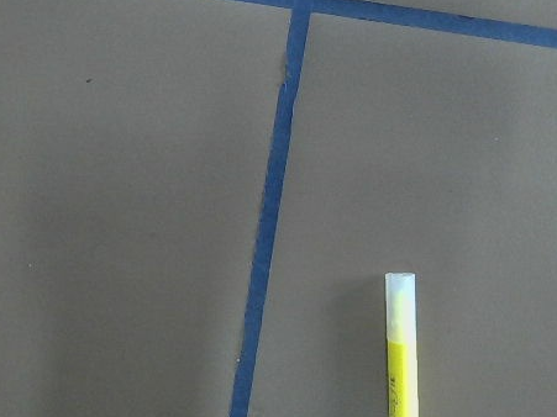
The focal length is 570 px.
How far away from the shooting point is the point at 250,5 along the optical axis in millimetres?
311

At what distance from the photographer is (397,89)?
31.1 centimetres

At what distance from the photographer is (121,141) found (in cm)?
31.6

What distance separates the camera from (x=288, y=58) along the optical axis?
1.023 feet

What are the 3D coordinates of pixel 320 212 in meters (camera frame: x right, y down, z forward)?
(0.023, 0.002, 0.314)

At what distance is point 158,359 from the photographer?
31.9 centimetres

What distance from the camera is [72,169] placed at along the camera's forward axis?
12.47 inches

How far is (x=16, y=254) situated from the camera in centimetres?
31.9

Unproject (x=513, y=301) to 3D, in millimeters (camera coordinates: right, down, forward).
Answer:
(129, 51, 313)

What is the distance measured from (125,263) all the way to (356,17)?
18.6 cm

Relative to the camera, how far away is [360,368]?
316mm

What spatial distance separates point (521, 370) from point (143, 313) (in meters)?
0.21

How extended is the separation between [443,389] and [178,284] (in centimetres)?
15.8

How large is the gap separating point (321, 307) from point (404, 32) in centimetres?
15.8

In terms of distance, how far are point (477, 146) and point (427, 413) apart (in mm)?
150

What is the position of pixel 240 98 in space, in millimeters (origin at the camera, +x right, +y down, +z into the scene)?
(-21, -61, 313)

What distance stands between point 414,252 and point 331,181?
0.196 ft

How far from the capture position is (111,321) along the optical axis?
31.9 cm
